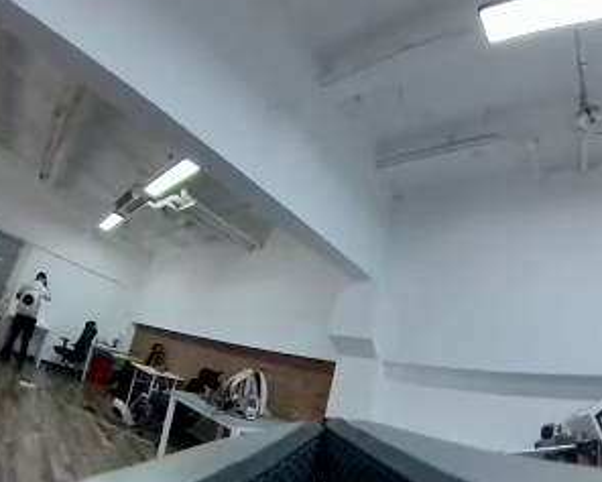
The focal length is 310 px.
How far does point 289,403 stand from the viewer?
114.16 inches

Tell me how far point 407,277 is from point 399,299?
8.22 inches

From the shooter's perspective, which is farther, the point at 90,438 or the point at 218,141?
the point at 90,438

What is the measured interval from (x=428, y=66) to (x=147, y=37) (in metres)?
1.82

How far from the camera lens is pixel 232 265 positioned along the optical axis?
453.1 cm

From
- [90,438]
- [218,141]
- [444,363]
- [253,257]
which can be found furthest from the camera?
[253,257]

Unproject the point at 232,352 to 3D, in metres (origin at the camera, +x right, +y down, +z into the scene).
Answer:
(-0.885, 1.426, 3.748)

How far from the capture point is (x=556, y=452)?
0.22 metres

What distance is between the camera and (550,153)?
2052 millimetres

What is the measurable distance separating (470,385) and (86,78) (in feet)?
9.57

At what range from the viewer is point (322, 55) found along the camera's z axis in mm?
2266

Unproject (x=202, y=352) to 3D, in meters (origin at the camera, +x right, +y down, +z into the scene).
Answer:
(-1.431, 1.590, 4.149)

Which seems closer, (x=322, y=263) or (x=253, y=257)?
(x=322, y=263)

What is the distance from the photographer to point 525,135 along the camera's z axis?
208.4 centimetres

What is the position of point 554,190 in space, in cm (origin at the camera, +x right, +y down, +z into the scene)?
(201.5, -45.1, 203.6)

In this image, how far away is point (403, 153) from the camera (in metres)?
2.65

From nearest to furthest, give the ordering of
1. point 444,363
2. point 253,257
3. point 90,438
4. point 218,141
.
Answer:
point 218,141 < point 444,363 < point 90,438 < point 253,257

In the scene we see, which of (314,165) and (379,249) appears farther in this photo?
(379,249)

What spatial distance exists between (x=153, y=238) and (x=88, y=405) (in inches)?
136.70

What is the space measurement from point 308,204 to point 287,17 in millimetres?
1426

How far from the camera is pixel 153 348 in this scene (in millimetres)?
4908

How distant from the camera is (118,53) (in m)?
1.18

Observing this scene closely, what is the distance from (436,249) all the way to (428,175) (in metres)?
0.75
